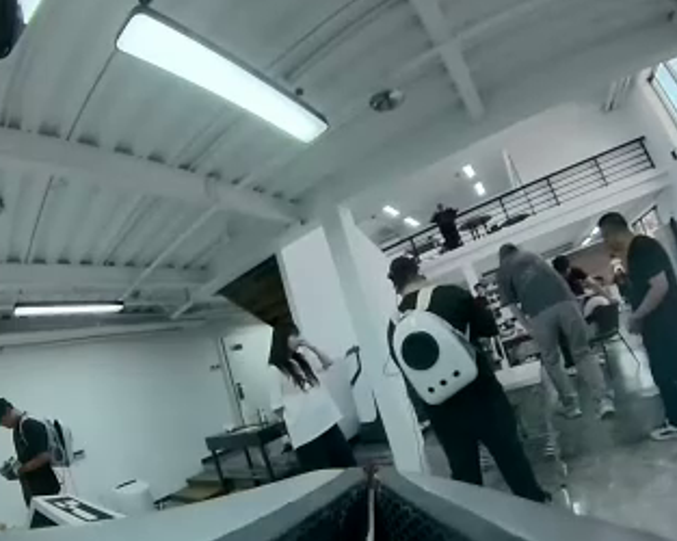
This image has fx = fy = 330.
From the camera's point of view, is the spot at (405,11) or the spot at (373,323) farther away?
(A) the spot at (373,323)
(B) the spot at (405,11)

A

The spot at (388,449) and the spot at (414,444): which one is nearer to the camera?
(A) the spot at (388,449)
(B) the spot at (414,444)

B

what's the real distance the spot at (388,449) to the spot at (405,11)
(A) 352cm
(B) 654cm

A

